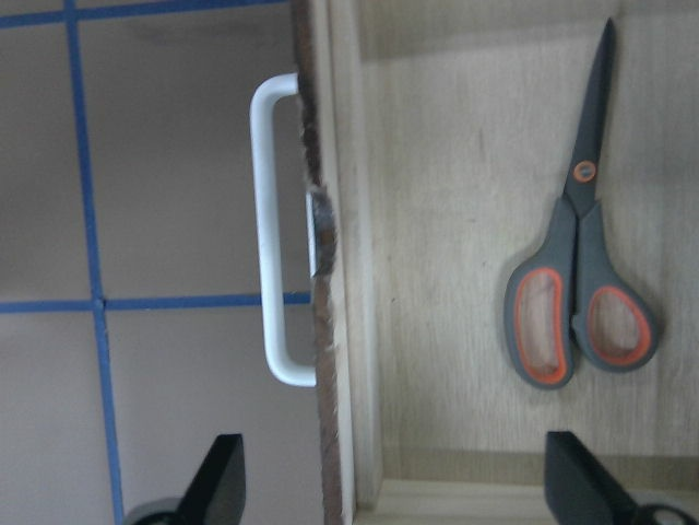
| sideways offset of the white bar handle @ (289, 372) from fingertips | left 0.047 metres |
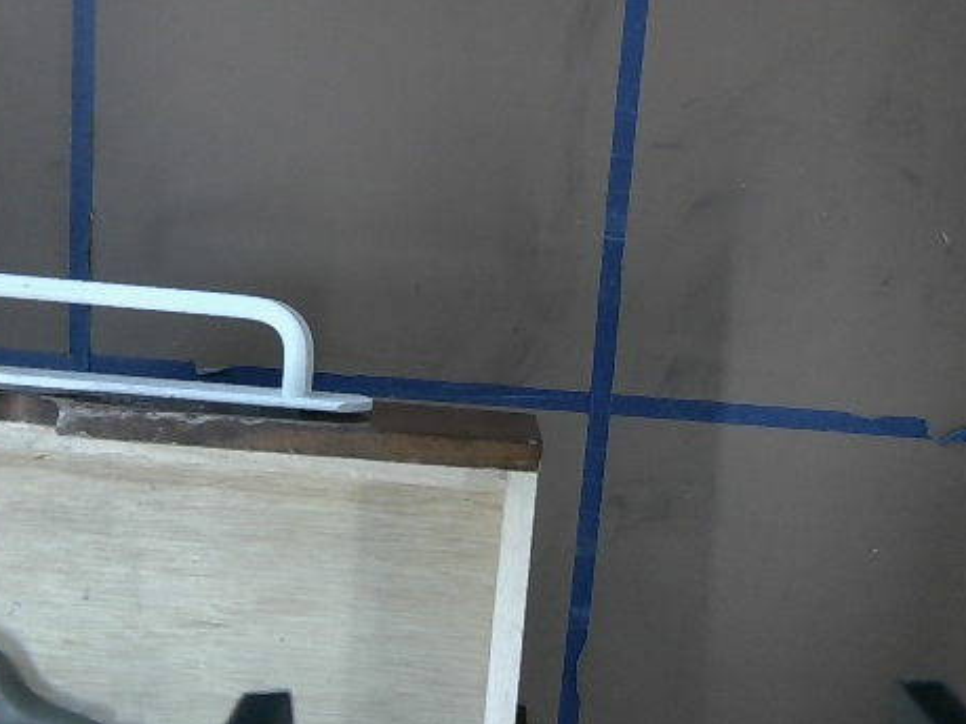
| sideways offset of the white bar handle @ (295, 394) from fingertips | left 0.081 metres |
